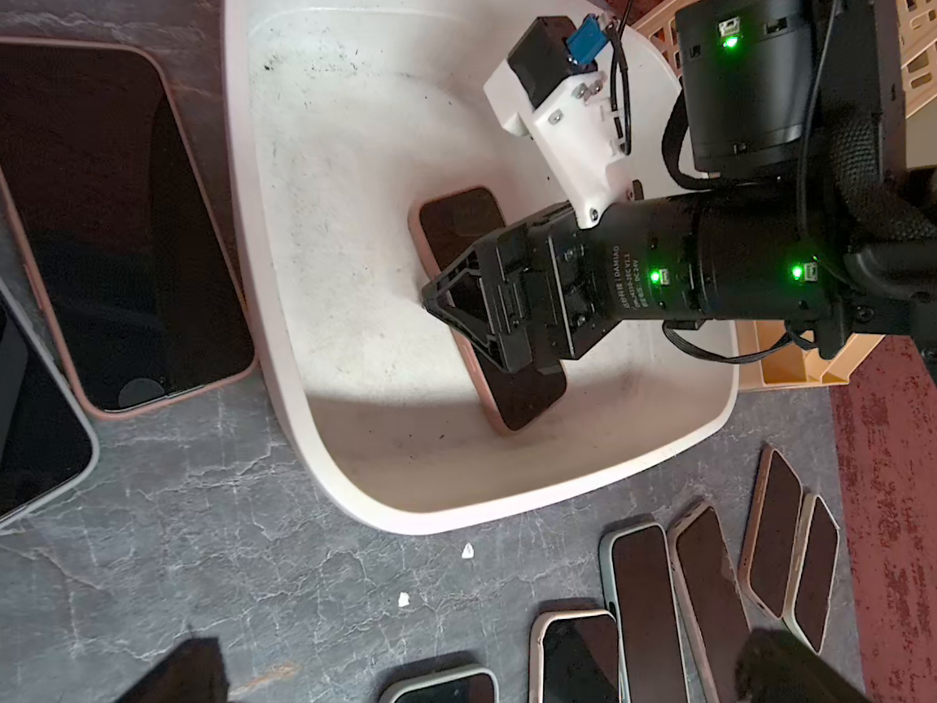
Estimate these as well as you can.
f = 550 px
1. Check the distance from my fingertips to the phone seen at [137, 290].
I'd put it at 8.6 inches.
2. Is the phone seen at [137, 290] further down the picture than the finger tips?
No.
